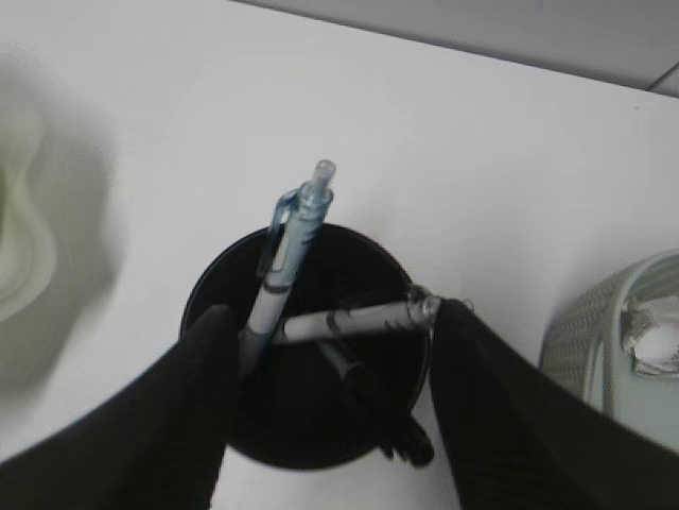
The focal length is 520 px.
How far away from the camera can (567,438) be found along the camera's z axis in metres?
0.070

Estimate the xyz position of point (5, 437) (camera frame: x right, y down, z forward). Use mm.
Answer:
(-158, 95, 246)

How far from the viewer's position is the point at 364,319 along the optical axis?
0.177m

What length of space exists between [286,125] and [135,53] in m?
0.097

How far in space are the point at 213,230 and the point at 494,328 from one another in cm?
15.5

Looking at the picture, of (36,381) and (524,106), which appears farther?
(524,106)

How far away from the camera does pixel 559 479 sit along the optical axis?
2.39 inches

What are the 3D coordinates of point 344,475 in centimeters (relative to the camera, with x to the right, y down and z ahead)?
(0.1, 11.5, 25.2)

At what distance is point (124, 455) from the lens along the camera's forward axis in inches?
2.58

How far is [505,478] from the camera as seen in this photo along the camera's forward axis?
7.8cm

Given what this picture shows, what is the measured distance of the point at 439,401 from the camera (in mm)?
114

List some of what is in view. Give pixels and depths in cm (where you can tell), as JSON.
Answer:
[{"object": "grey-white pen", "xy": [355, 320], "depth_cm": 18.0}, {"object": "black wire-mesh cylindrical pen holder", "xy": [309, 350]}, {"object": "dark pen", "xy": [378, 409]}, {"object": "pale blue clip pen", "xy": [286, 265], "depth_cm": 17.5}]

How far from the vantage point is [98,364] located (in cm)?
25.5

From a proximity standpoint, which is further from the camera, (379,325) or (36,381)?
(36,381)

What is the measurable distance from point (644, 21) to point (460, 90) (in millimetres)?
95

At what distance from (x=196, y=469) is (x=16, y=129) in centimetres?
24.3

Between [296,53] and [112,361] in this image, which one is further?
[296,53]

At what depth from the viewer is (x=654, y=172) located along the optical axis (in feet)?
0.976
